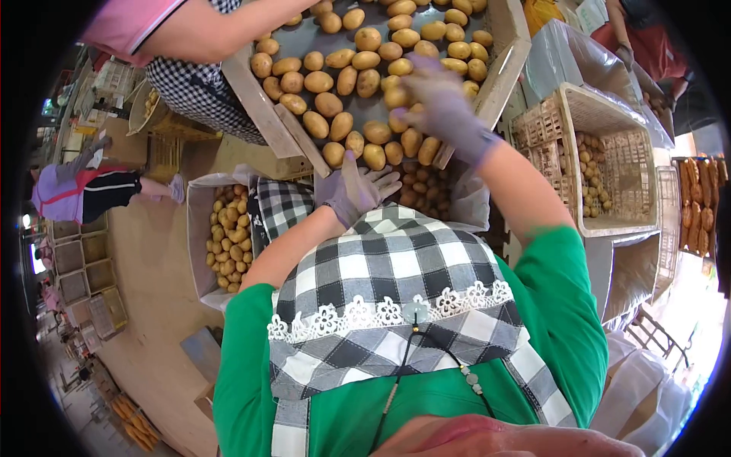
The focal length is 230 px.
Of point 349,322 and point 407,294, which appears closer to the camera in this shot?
point 349,322

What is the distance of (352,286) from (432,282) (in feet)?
0.246

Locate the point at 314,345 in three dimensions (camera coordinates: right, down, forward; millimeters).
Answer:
(-50, 85, 168)

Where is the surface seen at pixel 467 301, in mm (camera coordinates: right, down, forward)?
(80, 56, 192)

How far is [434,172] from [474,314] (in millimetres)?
743

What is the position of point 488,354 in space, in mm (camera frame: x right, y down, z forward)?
(91, 94, 158)

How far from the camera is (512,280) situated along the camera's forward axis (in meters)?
0.221

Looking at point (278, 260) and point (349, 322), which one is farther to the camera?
point (278, 260)

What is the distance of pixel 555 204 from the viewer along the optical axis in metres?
0.259

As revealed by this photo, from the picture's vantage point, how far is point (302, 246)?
0.317 metres

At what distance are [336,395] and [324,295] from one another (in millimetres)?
91

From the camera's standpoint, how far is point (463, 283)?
0.210 metres

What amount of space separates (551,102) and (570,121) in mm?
93

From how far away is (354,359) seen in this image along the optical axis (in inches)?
6.09

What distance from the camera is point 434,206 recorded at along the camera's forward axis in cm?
84.1

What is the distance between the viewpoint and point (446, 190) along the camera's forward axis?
0.836 meters

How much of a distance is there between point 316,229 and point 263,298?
0.133 metres

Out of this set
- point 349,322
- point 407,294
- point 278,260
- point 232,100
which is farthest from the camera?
point 232,100

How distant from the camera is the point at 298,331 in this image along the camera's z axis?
0.573ft

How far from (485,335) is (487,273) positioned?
66 mm

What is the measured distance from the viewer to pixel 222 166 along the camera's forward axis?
123.6 cm

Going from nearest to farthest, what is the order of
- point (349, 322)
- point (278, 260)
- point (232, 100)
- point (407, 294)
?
point (349, 322) < point (407, 294) < point (278, 260) < point (232, 100)
